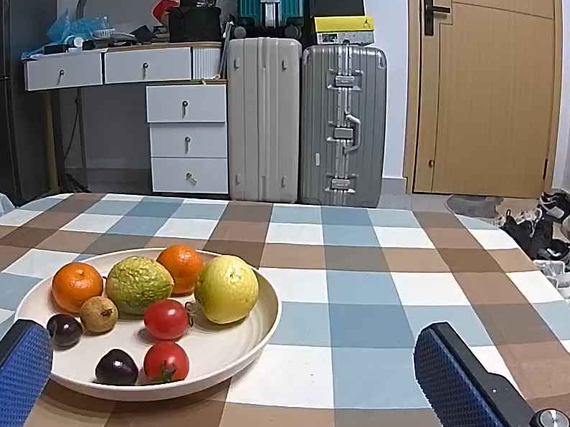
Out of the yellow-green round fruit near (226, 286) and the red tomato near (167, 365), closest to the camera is the red tomato.
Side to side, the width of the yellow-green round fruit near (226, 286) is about 4.7 cm.
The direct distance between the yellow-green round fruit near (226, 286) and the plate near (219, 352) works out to 4.7 cm.
